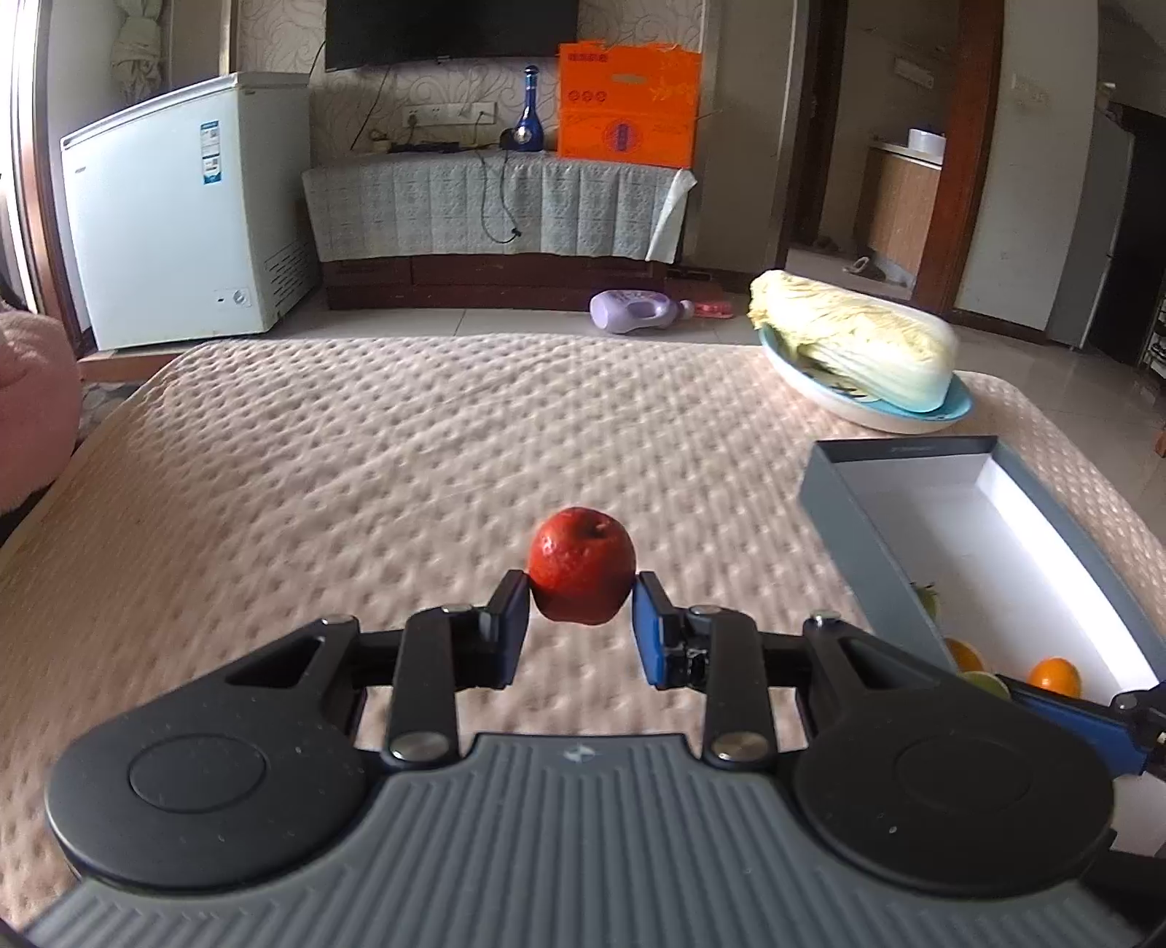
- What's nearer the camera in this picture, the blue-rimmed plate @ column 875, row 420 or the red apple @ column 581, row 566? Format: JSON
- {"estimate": "red apple"}
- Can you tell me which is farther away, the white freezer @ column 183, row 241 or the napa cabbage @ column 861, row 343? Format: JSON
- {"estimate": "white freezer"}
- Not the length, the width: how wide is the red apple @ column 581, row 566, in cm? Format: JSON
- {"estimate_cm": 2.9}
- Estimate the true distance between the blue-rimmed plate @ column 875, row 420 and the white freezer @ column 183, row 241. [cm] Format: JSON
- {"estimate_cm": 184.1}
